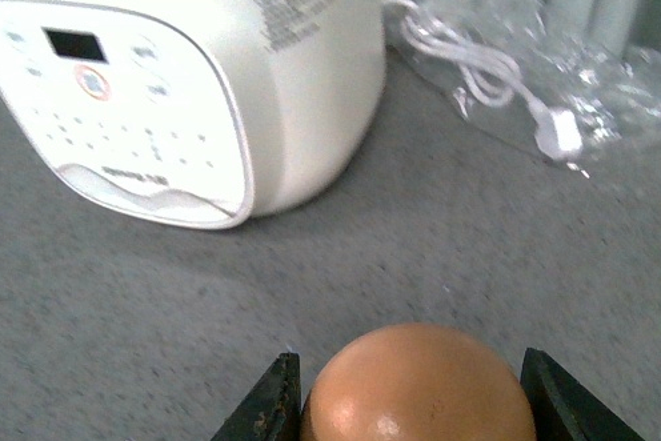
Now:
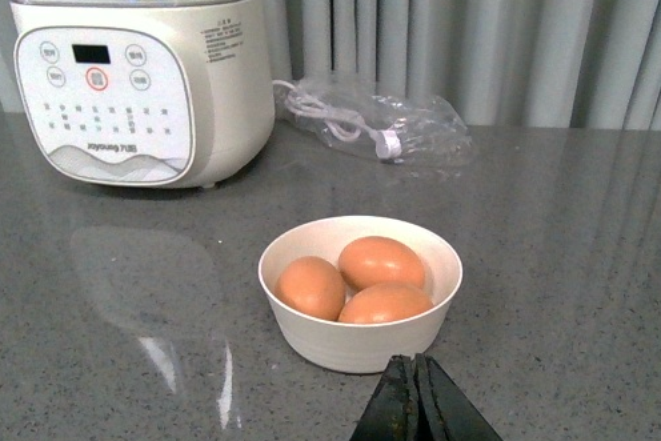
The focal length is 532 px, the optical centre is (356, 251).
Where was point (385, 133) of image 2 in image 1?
[557, 119]
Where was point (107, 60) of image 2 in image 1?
[101, 57]
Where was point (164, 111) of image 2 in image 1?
[201, 137]
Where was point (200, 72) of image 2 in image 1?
[255, 72]
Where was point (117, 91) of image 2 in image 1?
[127, 103]
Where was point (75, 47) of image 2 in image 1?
[50, 33]
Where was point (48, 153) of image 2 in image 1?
[56, 169]
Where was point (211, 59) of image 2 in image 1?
[274, 43]
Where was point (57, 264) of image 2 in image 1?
[62, 375]
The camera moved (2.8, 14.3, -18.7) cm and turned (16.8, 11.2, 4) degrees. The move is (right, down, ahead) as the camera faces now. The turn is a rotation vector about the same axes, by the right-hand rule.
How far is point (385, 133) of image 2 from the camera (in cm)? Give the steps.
In image 1: (557, 119)
Lens distortion: small
Corrected for the turn = (557, 119) rotated by (-16.8, -11.2, -4) degrees = (437, 271)
Disparity in y = 271 - 133 = 138 px
Pixels from centre = 271 - 251 = 20 px
Depth = (focal length * move down - pixels from centre * move ahead) / disparity = (532 * 14.3 - 20 * (-18.7)) / 138 = (7607.6 - (-374)) / 138 = 7981.6 / 138 = 57.8 cm
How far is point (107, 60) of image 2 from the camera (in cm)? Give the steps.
In image 1: (101, 57)
Lens distortion: small
Corrected for the turn = (101, 57) rotated by (-16.8, -11.2, -4) degrees = (-30, 231)
Disparity in y = 231 - 60 = 171 px
Pixels from centre = 231 - 251 = -20 px
Depth = (focal length * move down - pixels from centre * move ahead) / disparity = (532 * 14.3 - (-20) * (-18.7)) / 171 = (7607.6 - 374) / 171 = 7233.6 / 171 = 42.3 cm
